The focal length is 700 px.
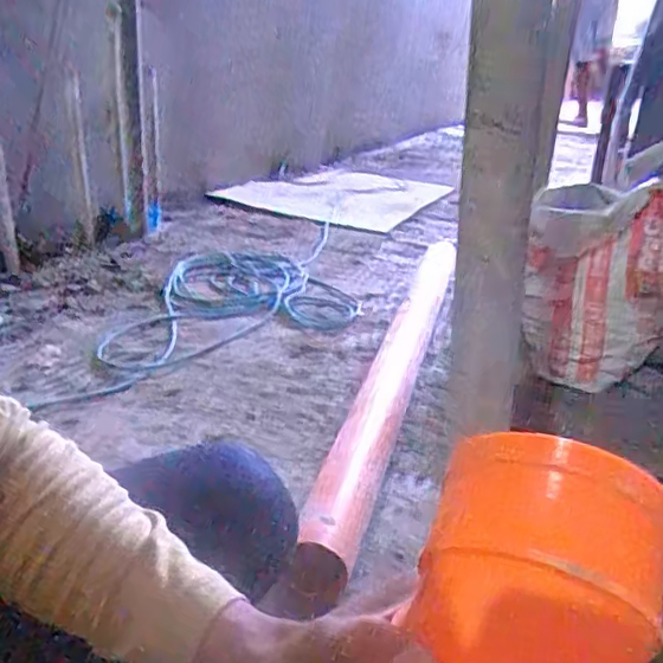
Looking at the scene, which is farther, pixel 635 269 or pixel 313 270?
pixel 313 270

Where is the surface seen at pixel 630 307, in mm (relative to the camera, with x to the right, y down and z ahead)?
(543, -44, 1270)

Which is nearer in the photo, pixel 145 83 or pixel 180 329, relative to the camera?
pixel 180 329

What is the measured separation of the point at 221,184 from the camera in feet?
9.179

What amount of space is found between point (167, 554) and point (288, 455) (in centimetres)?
83.1

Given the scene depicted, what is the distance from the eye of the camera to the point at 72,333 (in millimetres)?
1539

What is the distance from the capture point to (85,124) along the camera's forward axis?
2.176 meters

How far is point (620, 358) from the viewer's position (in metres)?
1.326

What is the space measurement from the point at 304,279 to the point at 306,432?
78.6 cm

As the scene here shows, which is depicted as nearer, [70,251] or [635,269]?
[635,269]

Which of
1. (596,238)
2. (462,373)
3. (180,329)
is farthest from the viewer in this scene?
(180,329)

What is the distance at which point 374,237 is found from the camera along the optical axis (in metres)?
2.384

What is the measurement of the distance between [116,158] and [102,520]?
6.876 feet

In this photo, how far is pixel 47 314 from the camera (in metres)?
1.638

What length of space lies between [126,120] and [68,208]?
1.195 feet

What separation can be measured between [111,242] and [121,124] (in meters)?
0.452

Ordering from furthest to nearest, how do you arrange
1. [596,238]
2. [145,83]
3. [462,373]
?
1. [145,83]
2. [462,373]
3. [596,238]

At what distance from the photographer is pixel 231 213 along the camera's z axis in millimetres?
2609

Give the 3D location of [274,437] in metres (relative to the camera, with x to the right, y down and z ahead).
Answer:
(-0.099, 0.184, 1.212)

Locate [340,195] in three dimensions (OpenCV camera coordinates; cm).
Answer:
(3.7, -56.0, 288.9)

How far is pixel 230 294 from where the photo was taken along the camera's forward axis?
181.7cm

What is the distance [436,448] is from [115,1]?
166.8 cm

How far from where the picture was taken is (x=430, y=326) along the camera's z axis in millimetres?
1503
